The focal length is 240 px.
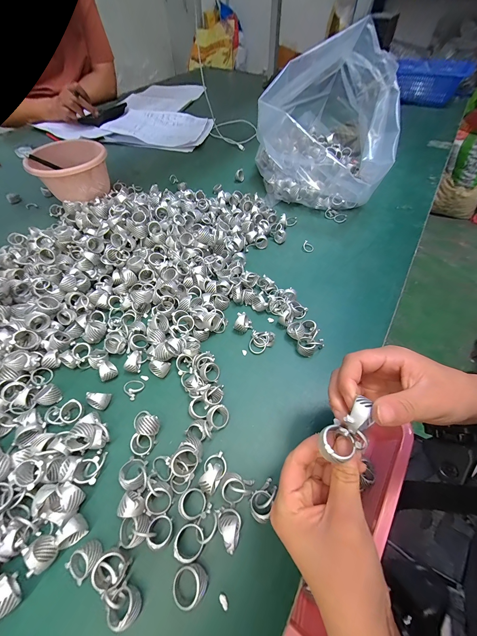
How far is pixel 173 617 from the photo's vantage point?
0.601 feet

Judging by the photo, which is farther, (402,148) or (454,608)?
(402,148)

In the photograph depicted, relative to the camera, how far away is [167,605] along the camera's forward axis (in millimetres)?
187

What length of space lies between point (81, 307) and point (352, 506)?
376mm

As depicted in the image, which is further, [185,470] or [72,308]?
[72,308]

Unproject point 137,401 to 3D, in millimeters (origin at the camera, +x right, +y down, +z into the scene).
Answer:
(-120, 99, 280)

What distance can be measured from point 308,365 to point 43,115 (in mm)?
1176

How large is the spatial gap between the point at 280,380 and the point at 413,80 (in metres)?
1.181

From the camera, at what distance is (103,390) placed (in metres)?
0.287

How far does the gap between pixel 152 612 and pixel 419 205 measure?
0.747 metres

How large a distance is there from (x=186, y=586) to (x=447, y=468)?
0.776 ft

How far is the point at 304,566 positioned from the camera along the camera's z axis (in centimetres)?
14.3

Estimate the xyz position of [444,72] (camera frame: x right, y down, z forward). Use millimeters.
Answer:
(656, -785, 755)

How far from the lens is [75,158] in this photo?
507mm

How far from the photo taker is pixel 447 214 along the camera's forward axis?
69.42 inches

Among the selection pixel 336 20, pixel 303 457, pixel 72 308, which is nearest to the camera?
pixel 303 457

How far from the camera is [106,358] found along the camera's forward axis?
306 mm

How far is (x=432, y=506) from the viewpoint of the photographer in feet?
0.863

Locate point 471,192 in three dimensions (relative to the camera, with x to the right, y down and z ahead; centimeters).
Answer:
(157.2, -84.5, 159.4)

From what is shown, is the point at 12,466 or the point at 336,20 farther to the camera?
the point at 336,20

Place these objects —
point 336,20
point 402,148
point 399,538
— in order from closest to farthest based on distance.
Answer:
point 399,538 → point 402,148 → point 336,20

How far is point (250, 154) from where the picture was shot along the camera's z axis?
0.684 m
